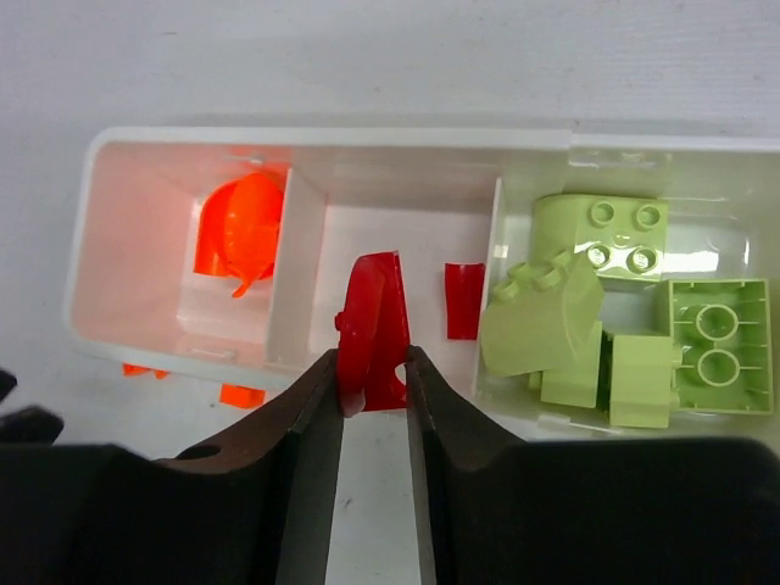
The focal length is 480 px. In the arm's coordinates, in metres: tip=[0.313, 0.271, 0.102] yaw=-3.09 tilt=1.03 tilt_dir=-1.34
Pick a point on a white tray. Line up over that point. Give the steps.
White tray: pixel (329, 138)
Spot straight below the gripper: (375, 358)
Gap right in the picture ≈ -0.020 m
Gap up in the picture ≈ 0.079 m
Picture right, in the arm's axes = (cos(yaw), sin(yaw)) = (cos(-3.09), sin(-3.09)) = (-0.999, -0.052)
Picture up, in the arm's axes = (-sin(yaw), cos(yaw)) = (0.052, -0.999)
Move = gap right × picture right + gap up × picture up = -0.020 × (-0.999, -0.052) + 0.079 × (0.052, -0.999) = (0.024, -0.078) m
Goal = tip + move = (0.313, 0.271) + (0.024, -0.078) = (0.337, 0.193) m
Length of the move = √(0.024² + (-0.078)²) = 0.082 m
Lined up to begin with (within 0.02 m)? 0.082 ≥ 0.02, so no
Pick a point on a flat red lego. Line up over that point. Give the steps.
Flat red lego: pixel (463, 297)
Spot straight below the gripper: (375, 358)
Gap right in the picture ≈ 0.019 m
Gap up in the picture ≈ 0.025 m
Picture right, in the arm's axes = (cos(yaw), sin(yaw)) = (cos(-3.09), sin(-3.09)) = (-0.999, -0.052)
Picture up, in the arm's axes = (-sin(yaw), cos(yaw)) = (0.052, -0.999)
Move = gap right × picture right + gap up × picture up = 0.019 × (-0.999, -0.052) + 0.025 × (0.052, -0.999) = (-0.018, -0.026) m
Goal = tip + move = (0.313, 0.271) + (-0.018, -0.026) = (0.295, 0.245) m
Length of the move = √((-0.018)² + (-0.026)²) = 0.032 m
Lined up to begin with (within 0.02 m)? 0.032 ≥ 0.02, so no
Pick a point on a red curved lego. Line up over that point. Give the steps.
Red curved lego: pixel (375, 319)
Spot straight below the gripper: (375, 358)
Gap right in the picture ≈ 0.007 m
Gap up in the picture ≈ 0.011 m
Picture right, in the arm's axes = (cos(yaw), sin(yaw)) = (cos(-3.09), sin(-3.09)) = (-0.999, -0.052)
Picture up, in the arm's axes = (-sin(yaw), cos(yaw)) = (0.052, -0.999)
Move = gap right × picture right + gap up × picture up = 0.007 × (-0.999, -0.052) + 0.011 × (0.052, -0.999) = (-0.006, -0.011) m
Goal = tip + move = (0.313, 0.271) + (-0.006, -0.011) = (0.307, 0.260) m
Length of the move = √((-0.006)² + (-0.011)²) = 0.013 m
Lined up to begin with (within 0.02 m)? 0.013 < 0.02, so yes
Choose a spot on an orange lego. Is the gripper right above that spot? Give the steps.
Orange lego: pixel (238, 238)
Spot straight below the gripper: (375, 358)
Gap right in the picture ≈ -0.068 m
Gap up in the picture ≈ 0.050 m
Picture right, in the arm's axes = (cos(yaw), sin(yaw)) = (cos(-3.09), sin(-3.09)) = (-0.999, -0.052)
Picture up, in the arm's axes = (-sin(yaw), cos(yaw)) = (0.052, -0.999)
Move = gap right × picture right + gap up × picture up = -0.068 × (-0.999, -0.052) + 0.050 × (0.052, -0.999) = (0.071, -0.046) m
Goal = tip + move = (0.313, 0.271) + (0.071, -0.046) = (0.384, 0.225) m
Length of the move = √(0.071² + (-0.046)²) = 0.085 m
Lined up (within 0.02 m)? 0.085 ≥ 0.02, so no
